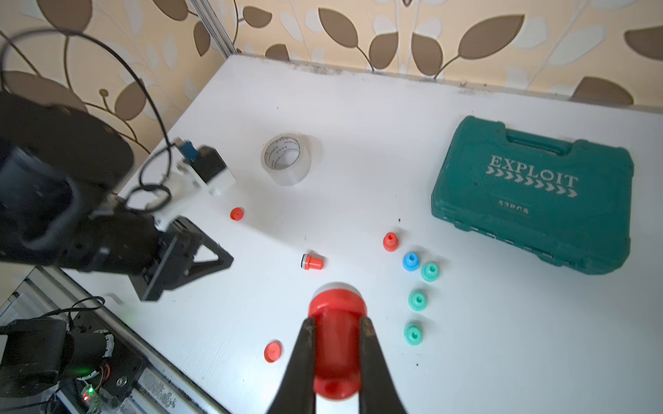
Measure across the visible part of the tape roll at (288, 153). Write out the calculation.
Real size ≈ 11.2 cm
Opposite edges: (278, 135), (292, 184)
Size in pixels = √((292 - 278)² + (184 - 135)²) = 51 px
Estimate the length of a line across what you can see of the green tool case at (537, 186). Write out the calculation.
Real size ≈ 18.5 cm
Opposite edges: (525, 249), (548, 137)
Size in pixels = √((548 - 525)² + (249 - 137)²) = 114 px
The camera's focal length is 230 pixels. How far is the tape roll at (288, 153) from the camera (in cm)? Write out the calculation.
Distance from the camera = focal length · real size / size in pixels = 230 · 11.2 / 51 = 50.5 cm
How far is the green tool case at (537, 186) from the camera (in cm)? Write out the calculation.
Distance from the camera = focal length · real size / size in pixels = 230 · 18.5 / 114 = 37.3 cm
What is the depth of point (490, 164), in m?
0.391
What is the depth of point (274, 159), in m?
0.525
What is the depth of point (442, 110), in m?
0.530
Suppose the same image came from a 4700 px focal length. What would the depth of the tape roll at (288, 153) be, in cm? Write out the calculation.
Distance from the camera = focal length · real size / size in pixels = 4700 · 11.2 / 51 = 1032.2 cm
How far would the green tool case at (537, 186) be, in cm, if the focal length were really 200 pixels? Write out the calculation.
Distance from the camera = focal length · real size / size in pixels = 200 · 18.5 / 114 = 32.5 cm
